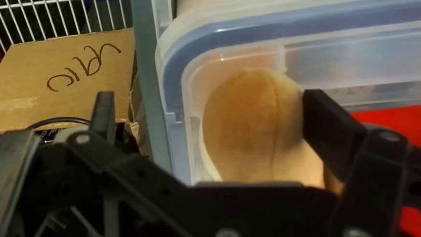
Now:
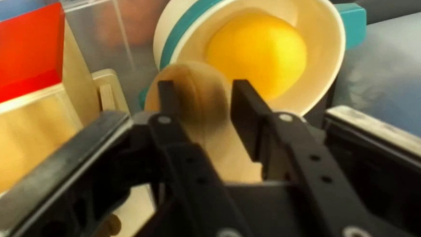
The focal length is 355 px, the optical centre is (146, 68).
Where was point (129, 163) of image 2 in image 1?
on the gripper
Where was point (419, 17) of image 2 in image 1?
out of view
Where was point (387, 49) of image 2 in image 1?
out of view
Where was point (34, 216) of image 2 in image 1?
on the gripper
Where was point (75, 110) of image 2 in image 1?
out of view
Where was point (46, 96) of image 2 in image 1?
out of view
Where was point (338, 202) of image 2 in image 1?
on the gripper
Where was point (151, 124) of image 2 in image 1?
on the gripper
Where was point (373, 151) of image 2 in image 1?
on the gripper
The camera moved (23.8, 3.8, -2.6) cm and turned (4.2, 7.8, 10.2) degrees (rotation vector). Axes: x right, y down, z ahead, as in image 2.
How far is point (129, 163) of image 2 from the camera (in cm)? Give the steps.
In image 1: it moves with the camera, so can't triangulate
Depth by eye ≈ 11.8 cm
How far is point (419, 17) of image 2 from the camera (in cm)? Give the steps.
In image 1: out of view, so can't triangulate
Depth by eye ≈ 36.2 cm
